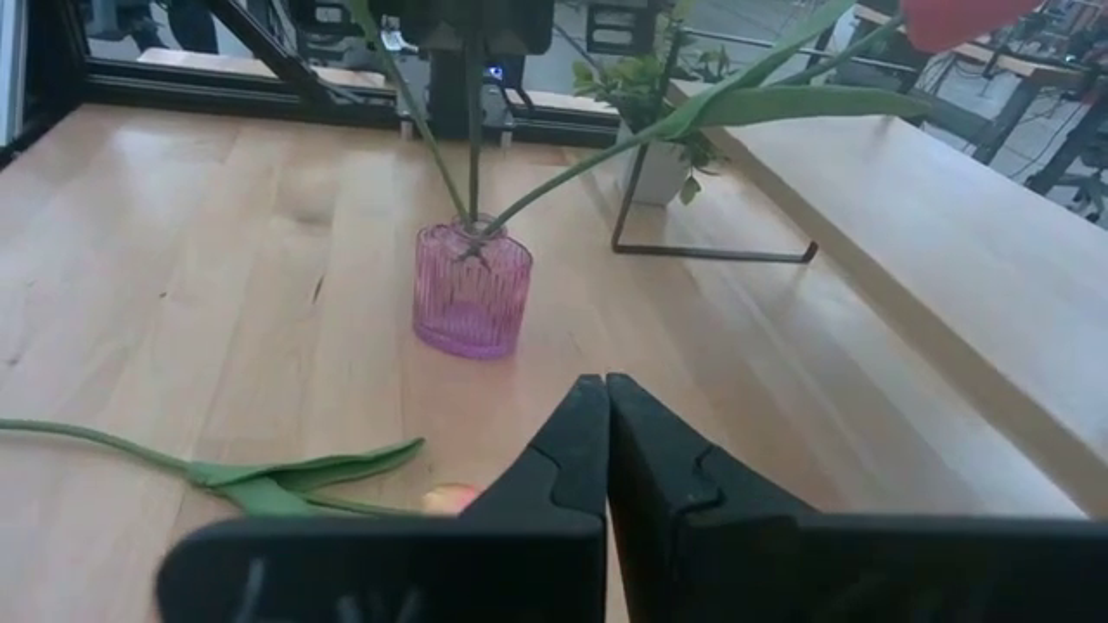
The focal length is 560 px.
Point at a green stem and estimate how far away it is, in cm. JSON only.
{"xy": [170, 464], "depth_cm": 25.1}
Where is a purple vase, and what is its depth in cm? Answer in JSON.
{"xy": [471, 277], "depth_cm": 31.5}
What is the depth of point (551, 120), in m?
0.651
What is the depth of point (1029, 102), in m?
2.739
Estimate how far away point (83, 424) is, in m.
0.259
